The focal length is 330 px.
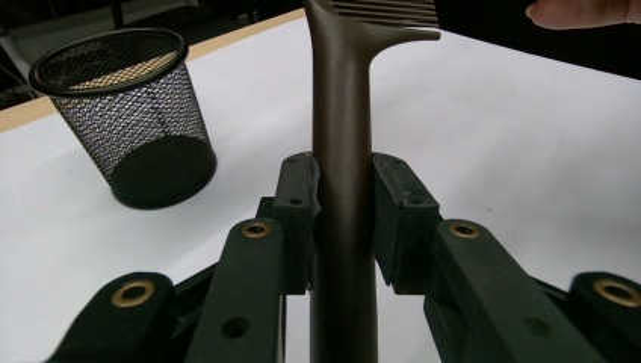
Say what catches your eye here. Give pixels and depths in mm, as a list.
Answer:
- cup [124,114]: 184 mm

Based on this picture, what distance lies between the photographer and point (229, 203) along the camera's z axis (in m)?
0.240

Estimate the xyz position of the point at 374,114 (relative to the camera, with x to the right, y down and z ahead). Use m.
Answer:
(0.054, -0.065, 0.318)

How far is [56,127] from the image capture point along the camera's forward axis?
1.037 ft

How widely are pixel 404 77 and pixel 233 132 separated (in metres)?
0.201

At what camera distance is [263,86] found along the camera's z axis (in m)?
0.360

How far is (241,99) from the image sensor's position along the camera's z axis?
34.2 cm

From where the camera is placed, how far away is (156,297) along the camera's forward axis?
0.192 ft

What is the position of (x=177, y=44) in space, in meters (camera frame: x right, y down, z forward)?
(-0.093, -0.090, 0.215)

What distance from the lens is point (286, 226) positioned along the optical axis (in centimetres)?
7.5

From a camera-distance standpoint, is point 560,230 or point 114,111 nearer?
point 114,111

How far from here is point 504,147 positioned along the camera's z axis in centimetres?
28.0

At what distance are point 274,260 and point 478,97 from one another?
1.114ft

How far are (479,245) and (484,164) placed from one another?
0.738 feet

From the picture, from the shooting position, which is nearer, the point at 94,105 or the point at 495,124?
the point at 94,105

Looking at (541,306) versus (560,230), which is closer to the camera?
(541,306)

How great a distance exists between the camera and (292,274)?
0.078 meters

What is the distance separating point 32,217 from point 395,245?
0.902 feet
